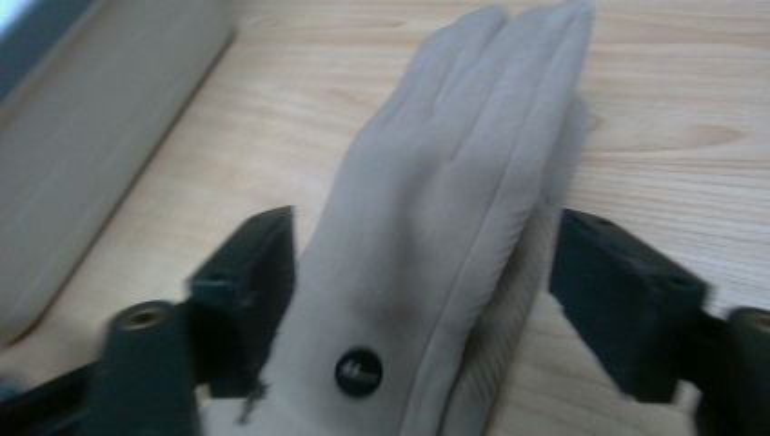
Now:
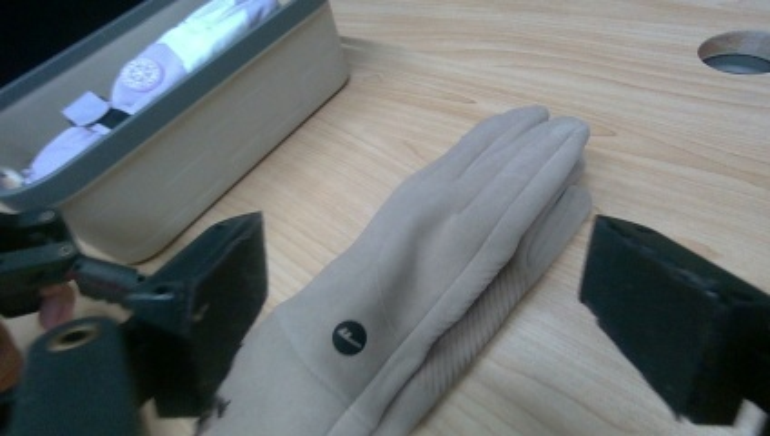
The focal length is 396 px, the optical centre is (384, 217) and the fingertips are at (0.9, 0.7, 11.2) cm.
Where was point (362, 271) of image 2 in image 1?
[345, 273]
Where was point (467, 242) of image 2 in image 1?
[475, 195]
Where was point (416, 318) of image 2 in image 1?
[435, 314]
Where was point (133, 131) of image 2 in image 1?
out of view
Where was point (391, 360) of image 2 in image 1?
[419, 381]
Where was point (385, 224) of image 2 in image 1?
[354, 198]
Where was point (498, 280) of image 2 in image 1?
[519, 233]
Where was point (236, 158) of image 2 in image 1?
[115, 163]
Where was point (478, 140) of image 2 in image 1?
[437, 61]
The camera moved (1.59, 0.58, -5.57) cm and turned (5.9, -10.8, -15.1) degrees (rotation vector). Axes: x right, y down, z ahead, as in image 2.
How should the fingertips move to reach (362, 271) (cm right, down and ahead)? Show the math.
Same point in image 1: (345, 273)
Lens distortion: small
Corrected for the turn = (345, 273) rotated by (-5.9, 10.8, 15.1) degrees = (400, 312)
Shift in y = 312 - 271 = 41 px
Pixels from centre = 312 - 217 = 95 px
Depth = (focal length * move down - pixels from centre * move ahead) / shift = (396 * 0.58 - 95 * (-5.57)) / 41 = (229.68 - (-529.15)) / 41 = 758.83 / 41 = 18.5 cm
Right of the camera = (x - centre x) * depth / focal length = (362 - 384) * 18.5 / 396 = -1.0 cm
Down from the camera = (y - centre y) * depth / focal length = (271 - 217) * 18.5 / 396 = 2.5 cm
Offset = (right, down, depth) - fingertips = (-1.0, 2.5, 18.5) - (0.9, 0.7, 11.2) = (-1.9, 1.8, 7.3) cm
Is that point where the fingertips would close? no
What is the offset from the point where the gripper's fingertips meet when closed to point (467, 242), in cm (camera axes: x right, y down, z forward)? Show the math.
Same point in image 1: (475, 195)
Lens distortion: small
Corrected for the turn = (475, 195) rotated by (-5.9, 10.8, 15.1) degrees = (555, 272)
Shift in x = 555 - 467 = 88 px
Pixels from centre = 555 - 384 = 171 px
Depth = (focal length * move right - pixels from centre * move ahead) / shift = (396 * 1.59 - 171 * (-5.57)) / 88 = (629.64 - (-952.47)) / 88 = 1582.11 / 88 = 18.0 cm
Right of the camera = (x - centre x) * depth / focal length = (467 - 384) * 18.0 / 396 = 3.8 cm
Down from the camera = (y - centre y) * depth / focal length = (242 - 217) * 18.0 / 396 = 1.1 cm
Offset = (right, down, depth) - fingertips = (3.8, 1.1, 18.0) - (0.9, 0.7, 11.2) = (2.9, 0.4, 6.8) cm
Is that point where the fingertips would close? no
